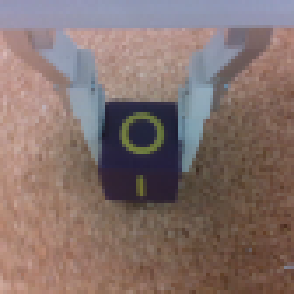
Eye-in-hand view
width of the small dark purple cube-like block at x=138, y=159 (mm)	33
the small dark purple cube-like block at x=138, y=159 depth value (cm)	16.4
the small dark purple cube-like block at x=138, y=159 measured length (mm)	48
